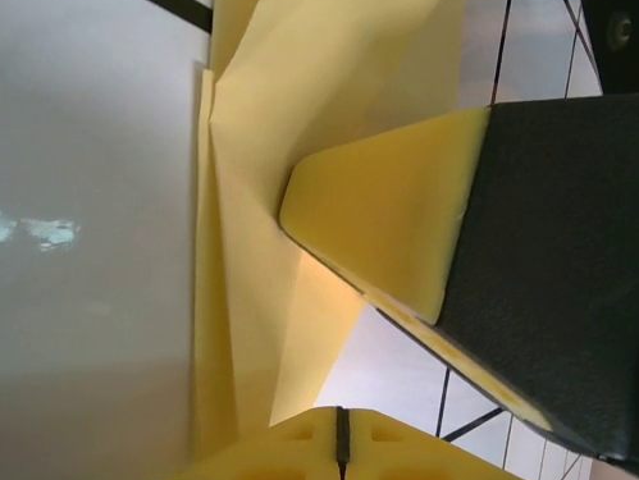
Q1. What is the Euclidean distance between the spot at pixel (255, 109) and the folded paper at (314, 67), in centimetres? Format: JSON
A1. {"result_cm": 2}

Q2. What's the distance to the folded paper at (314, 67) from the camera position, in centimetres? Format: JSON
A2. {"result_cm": 10}

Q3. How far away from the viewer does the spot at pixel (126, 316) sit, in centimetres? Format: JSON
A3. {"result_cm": 8}

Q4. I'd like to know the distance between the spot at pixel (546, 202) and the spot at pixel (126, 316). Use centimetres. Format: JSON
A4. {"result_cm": 7}

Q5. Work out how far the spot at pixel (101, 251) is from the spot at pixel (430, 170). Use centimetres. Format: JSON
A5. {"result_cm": 5}

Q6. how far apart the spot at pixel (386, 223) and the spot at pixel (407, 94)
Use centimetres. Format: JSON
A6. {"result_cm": 7}

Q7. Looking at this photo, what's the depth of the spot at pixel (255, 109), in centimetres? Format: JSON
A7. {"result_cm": 9}

